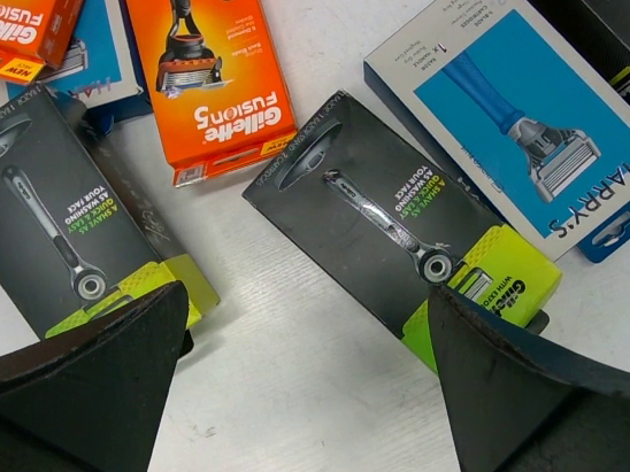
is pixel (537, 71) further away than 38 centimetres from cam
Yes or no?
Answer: No.
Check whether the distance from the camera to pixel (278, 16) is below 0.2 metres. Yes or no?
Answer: No.
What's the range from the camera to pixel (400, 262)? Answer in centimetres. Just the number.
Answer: 27.8
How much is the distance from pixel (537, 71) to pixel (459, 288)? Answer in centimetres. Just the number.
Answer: 15.8
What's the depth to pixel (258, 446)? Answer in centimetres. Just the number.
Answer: 32.7
